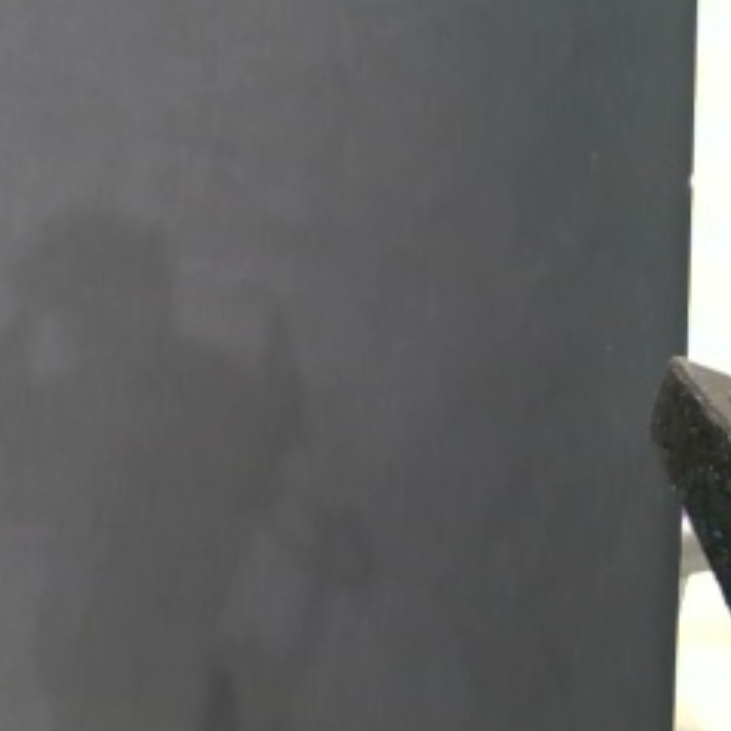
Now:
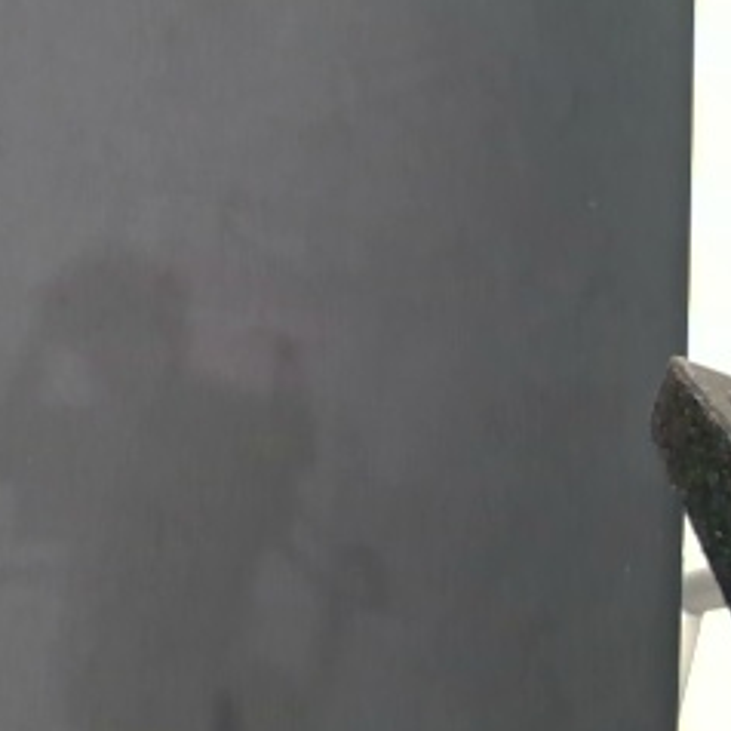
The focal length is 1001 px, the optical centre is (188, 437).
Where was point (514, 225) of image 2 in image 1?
[514, 178]
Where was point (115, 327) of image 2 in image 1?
[104, 280]
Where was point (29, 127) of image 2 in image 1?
[14, 71]
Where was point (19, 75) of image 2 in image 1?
[5, 16]
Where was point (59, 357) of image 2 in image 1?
[47, 311]
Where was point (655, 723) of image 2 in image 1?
[651, 684]
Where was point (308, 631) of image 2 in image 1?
[303, 592]
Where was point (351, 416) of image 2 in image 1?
[347, 373]
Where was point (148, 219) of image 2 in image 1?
[139, 169]
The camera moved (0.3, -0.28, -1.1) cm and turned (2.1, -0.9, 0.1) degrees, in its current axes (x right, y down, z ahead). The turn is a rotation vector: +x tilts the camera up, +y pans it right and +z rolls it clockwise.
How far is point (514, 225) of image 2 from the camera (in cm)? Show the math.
In image 1: (514, 178)
Lens distortion: small
Corrected for the turn = (514, 178) rotated by (-2.1, 0.9, -0.1) degrees = (528, 215)
Parallax in x = 528 - 514 = 14 px
Pixels from centre = 528 - 188 = 340 px
Depth = (focal length * move right - pixels from centre * move ahead) / parallax = (1001 * 0.3 - 340 * (-1.1)) / 14 = (300.3 - (-374)) / 14 = 674.3 / 14 = 48.2 cm
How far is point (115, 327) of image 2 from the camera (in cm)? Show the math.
In image 1: (104, 280)
Lens distortion: small
Corrected for the turn = (104, 280) rotated by (-2.1, 0.9, -0.1) degrees = (120, 318)
Parallax in y = 318 - 327 = -9 px, too small to triangulate
Depth by eye ~ 41.9 cm
